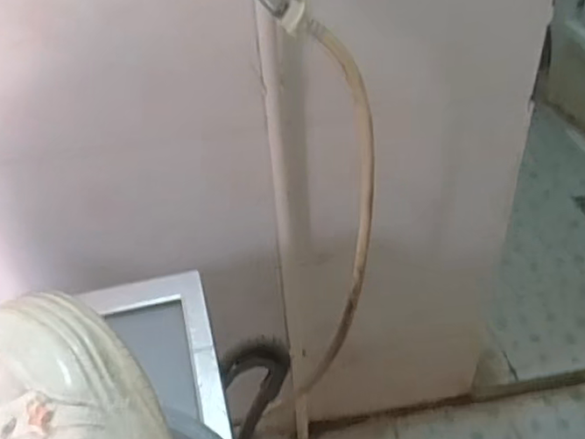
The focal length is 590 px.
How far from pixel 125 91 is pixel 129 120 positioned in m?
0.048

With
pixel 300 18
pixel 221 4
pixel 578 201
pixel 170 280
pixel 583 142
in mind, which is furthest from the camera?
pixel 583 142

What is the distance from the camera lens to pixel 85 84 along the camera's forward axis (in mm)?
871

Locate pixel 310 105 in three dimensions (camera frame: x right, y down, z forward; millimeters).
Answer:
(29, -180, 943)

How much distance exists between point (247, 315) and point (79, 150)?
0.473 meters

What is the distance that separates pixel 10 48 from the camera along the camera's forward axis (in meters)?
0.815

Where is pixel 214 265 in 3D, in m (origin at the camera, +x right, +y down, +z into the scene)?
(-0.147, 0.087, 1.129)

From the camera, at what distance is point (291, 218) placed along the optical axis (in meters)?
1.038

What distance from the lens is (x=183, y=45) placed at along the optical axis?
851 millimetres

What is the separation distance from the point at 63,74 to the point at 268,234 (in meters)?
0.436

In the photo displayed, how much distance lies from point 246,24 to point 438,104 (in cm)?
38.1

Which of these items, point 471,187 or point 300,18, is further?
point 471,187

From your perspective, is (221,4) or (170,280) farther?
(221,4)

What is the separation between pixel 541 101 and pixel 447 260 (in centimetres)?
176.9

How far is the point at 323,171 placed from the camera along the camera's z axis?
1.018 metres

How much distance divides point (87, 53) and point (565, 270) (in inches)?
63.92

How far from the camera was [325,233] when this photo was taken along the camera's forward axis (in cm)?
108.7

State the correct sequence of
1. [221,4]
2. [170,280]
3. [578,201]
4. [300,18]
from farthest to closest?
[578,201]
[221,4]
[170,280]
[300,18]

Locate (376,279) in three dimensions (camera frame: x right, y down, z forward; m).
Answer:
(0.172, 0.125, 1.213)

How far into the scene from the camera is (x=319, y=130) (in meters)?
0.975

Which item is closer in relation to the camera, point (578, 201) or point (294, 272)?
point (294, 272)

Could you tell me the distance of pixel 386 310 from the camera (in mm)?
1268

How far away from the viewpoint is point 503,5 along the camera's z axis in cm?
92.3
